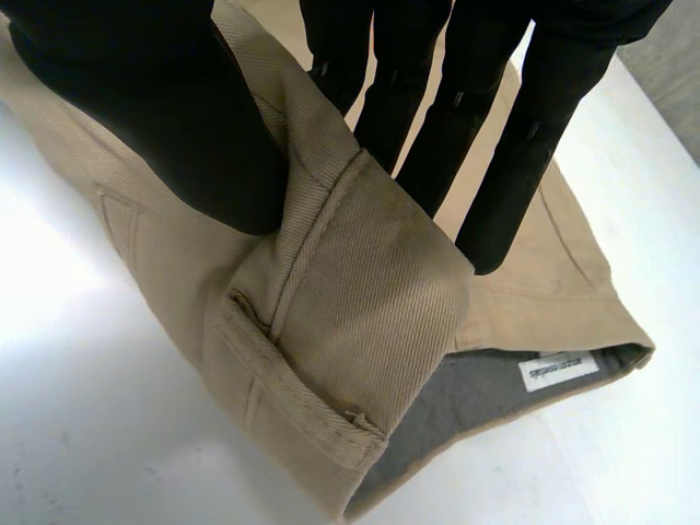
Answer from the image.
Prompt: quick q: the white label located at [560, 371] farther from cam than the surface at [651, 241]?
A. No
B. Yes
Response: A

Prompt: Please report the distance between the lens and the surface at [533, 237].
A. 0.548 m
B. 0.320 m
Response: B

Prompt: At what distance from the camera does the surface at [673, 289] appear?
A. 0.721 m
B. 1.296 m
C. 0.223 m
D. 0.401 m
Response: D

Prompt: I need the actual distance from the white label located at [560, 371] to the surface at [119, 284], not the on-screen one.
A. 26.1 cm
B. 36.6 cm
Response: A

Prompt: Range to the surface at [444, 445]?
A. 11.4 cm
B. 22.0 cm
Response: B

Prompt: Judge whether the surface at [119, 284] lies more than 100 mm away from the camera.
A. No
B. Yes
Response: B

